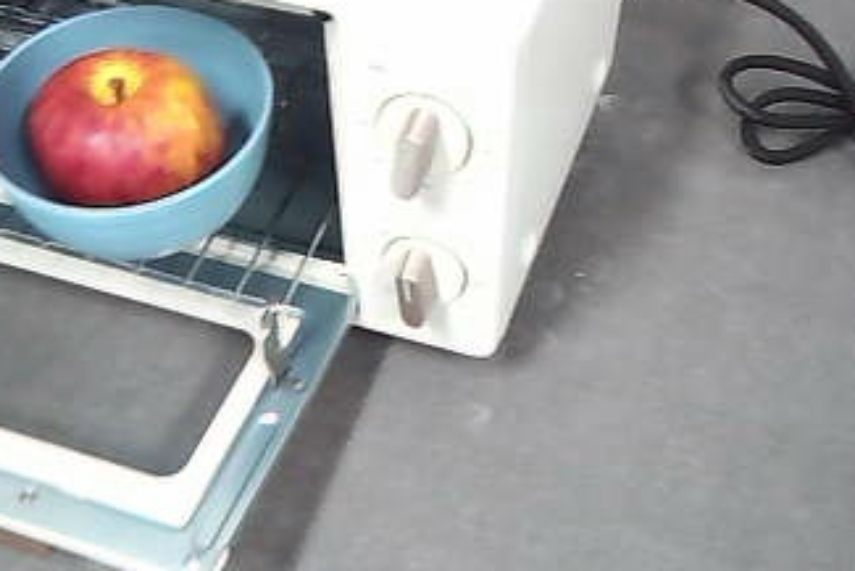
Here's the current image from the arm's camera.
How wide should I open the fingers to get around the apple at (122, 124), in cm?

Something like 7.0 cm.

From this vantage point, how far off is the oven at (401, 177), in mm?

Estimated at 427 mm.

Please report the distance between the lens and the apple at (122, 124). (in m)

Looks like 0.449 m.

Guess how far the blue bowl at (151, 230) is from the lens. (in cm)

Roughly 44.2 cm.

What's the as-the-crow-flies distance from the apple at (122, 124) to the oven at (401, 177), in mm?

Roughly 109 mm.

